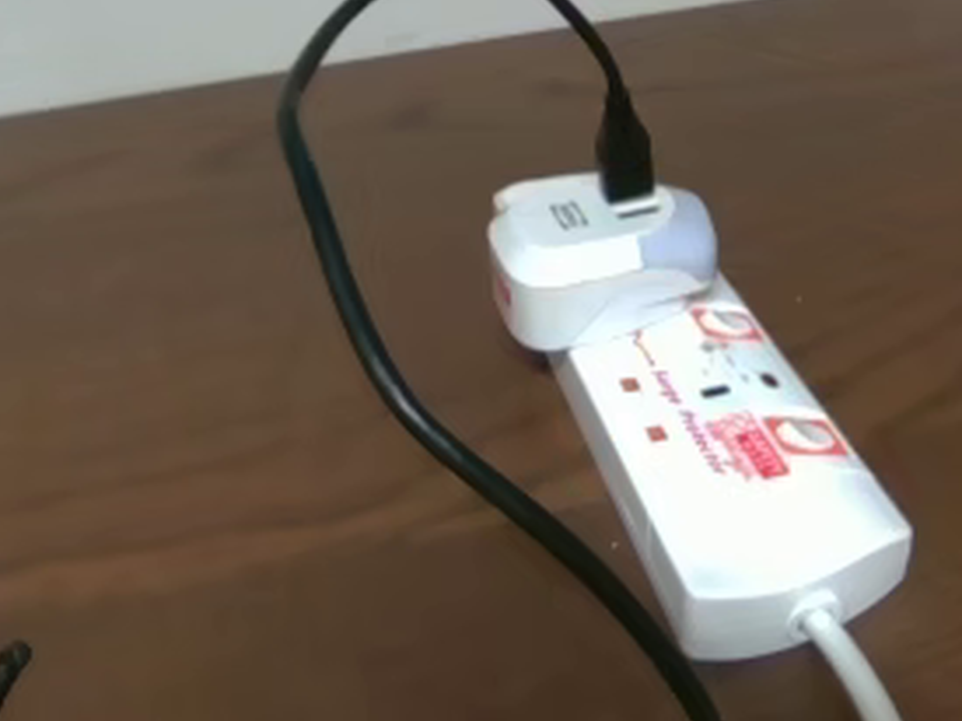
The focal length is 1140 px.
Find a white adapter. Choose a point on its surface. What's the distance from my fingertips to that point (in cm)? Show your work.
Where the fingertips would meet: pixel (484, 642), depth ≈ 9.5 cm
White adapter: pixel (603, 264), depth ≈ 34.1 cm
Ahead = object depth - fingertip depth = 34.1 - 9.5 = 24.6 cm
Right of the fingertips ≈ 3.5 cm
Down from the fingertips ≈ -2.3 cm
Distance = sqrt(ahead^2 + right^2 + down^2) = sqrt(24.6^2 + 3.5^2 + (-2.3)^2) = 25.0 cm
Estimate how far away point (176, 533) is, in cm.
33.2
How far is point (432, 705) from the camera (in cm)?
27.5
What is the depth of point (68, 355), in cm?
41.3
